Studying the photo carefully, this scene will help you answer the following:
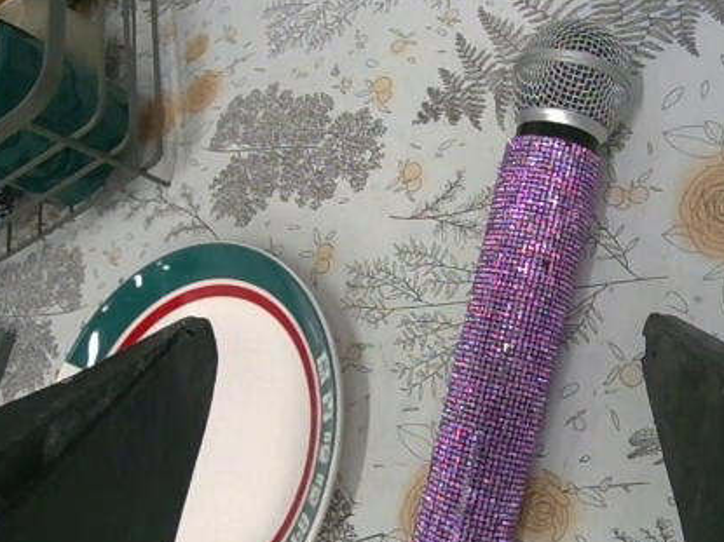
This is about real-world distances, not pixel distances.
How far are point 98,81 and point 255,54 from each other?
9.3 cm

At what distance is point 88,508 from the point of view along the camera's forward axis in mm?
101

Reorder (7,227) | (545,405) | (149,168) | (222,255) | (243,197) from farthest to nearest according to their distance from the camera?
1. (7,227)
2. (149,168)
3. (243,197)
4. (222,255)
5. (545,405)

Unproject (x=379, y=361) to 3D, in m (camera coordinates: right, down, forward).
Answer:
(0.009, 0.042, 0.354)

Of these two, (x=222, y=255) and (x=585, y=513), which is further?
(x=222, y=255)

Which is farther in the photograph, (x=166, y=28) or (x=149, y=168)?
(x=166, y=28)

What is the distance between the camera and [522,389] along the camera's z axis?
10.96 inches

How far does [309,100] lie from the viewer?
43.3 centimetres

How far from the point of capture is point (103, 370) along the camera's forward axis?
0.117 meters

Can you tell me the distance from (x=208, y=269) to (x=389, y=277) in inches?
4.13

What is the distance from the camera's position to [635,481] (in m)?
0.275

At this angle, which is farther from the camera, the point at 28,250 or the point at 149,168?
the point at 28,250

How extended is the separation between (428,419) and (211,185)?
206 mm

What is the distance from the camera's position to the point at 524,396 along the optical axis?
0.278 meters

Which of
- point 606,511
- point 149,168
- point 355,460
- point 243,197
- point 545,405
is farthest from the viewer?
point 149,168

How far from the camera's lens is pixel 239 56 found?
480 millimetres

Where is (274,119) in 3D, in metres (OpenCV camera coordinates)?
(-0.050, -0.089, 0.444)

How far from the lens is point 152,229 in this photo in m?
0.472

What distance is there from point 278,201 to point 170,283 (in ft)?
0.242

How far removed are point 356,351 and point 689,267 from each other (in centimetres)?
15.7

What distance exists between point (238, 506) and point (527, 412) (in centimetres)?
16.3

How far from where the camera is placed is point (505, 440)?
0.905 ft

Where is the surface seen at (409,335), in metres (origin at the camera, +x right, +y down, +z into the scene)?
(0.022, 0.030, 0.350)
